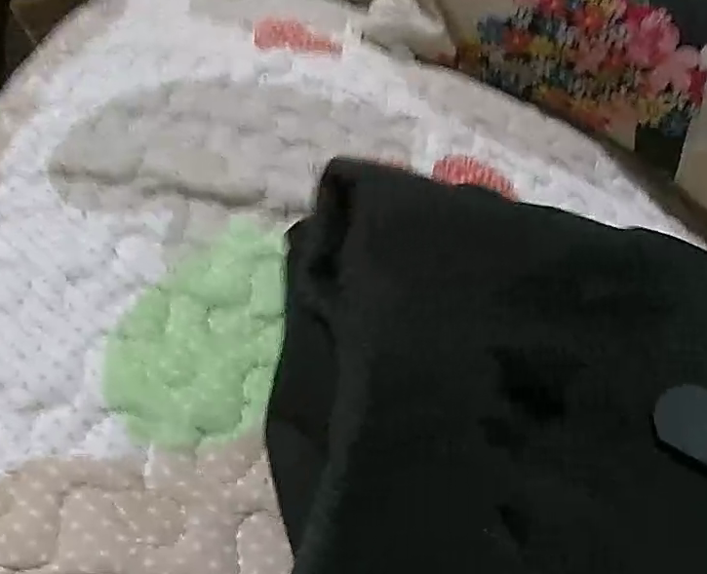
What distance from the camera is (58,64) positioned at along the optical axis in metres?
0.24

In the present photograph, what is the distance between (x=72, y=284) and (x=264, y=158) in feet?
0.29

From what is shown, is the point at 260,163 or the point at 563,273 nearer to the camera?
the point at 563,273

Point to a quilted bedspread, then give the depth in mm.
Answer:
(55,459), 139 mm

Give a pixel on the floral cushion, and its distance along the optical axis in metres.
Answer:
(678,1), 0.266 metres

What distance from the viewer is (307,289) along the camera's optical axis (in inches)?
6.90

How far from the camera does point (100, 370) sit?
0.16m

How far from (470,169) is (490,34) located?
93mm

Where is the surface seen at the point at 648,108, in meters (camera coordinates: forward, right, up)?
(0.297, 0.158, 0.108)

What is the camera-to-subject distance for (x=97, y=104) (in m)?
0.22

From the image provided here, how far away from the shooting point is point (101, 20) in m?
0.27

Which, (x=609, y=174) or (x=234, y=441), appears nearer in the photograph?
(x=234, y=441)

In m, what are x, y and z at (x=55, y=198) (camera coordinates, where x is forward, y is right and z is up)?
(0.192, -0.104, 0.036)

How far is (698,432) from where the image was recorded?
0.442ft

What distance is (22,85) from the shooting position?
0.24m

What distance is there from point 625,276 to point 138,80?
0.21m

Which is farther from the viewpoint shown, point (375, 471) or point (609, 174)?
point (609, 174)

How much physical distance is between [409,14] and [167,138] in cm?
16.4

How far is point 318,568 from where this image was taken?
0.311 ft
